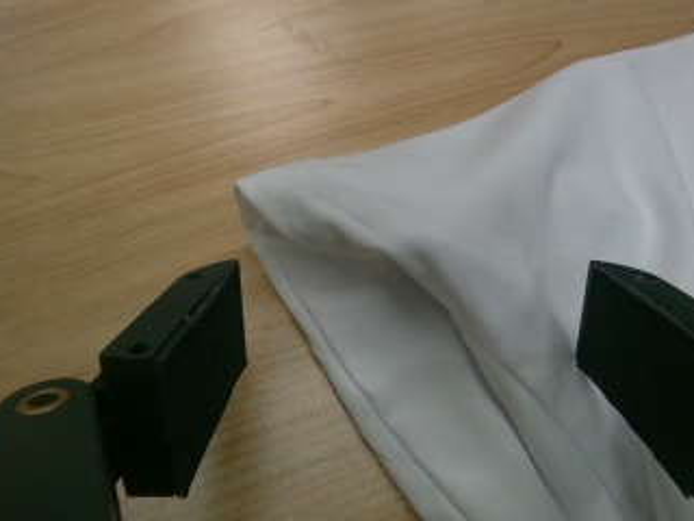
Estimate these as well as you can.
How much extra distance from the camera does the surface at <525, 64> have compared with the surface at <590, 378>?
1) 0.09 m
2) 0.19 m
1)
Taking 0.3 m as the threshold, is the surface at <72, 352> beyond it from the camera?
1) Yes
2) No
2)
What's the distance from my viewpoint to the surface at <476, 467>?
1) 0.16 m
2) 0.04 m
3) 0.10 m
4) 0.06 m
3)
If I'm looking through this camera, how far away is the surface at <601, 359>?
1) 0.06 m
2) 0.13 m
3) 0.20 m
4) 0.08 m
4)
